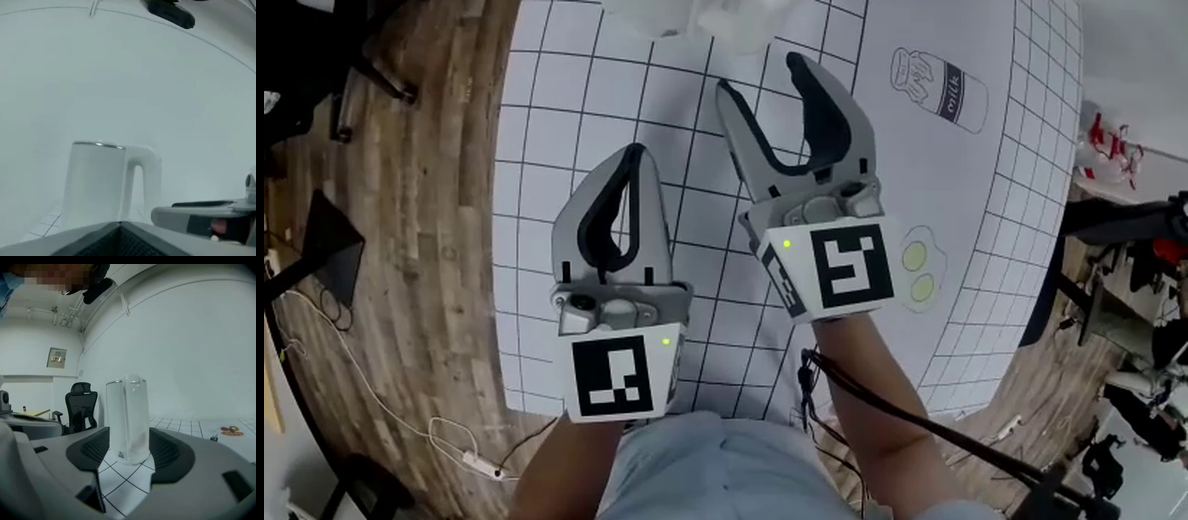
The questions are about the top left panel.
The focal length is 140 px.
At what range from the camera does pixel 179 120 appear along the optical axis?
774mm

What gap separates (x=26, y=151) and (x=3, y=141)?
0.17m

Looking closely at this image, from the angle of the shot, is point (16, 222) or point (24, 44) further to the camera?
point (24, 44)

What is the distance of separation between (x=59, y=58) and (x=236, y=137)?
1.24 meters

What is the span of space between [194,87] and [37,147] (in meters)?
0.98

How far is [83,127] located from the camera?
676 millimetres

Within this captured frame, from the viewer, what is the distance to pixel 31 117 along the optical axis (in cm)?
63.8

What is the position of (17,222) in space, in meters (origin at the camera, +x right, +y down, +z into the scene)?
(-0.622, 0.506, 0.504)

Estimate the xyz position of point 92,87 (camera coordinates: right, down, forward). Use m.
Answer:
(-0.189, -0.221, 0.723)

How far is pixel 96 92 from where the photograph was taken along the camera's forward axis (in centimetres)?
72.1

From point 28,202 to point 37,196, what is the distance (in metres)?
0.07

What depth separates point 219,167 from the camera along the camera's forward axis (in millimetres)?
772

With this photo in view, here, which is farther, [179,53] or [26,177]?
[179,53]

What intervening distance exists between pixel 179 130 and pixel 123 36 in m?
0.67

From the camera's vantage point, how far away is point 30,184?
56.9 centimetres

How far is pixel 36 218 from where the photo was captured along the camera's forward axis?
534 millimetres

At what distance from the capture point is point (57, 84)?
0.69 m

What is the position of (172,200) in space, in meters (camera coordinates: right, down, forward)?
(0.256, 0.402, 0.680)

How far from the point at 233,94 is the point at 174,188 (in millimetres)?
827

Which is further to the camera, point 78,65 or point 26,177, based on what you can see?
point 78,65

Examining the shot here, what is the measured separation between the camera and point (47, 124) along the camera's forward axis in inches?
25.45
